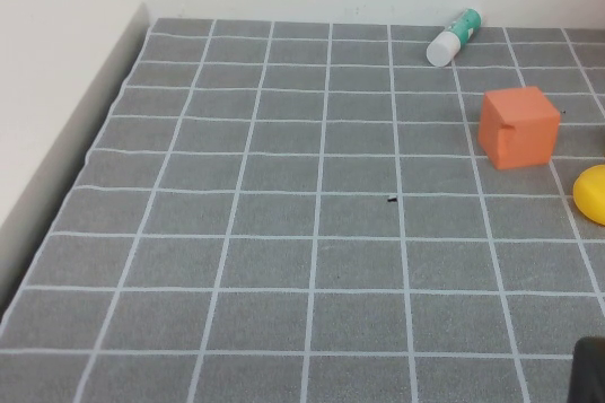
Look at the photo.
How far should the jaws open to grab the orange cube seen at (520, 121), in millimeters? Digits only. 50
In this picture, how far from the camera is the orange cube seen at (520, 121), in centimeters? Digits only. 40.7
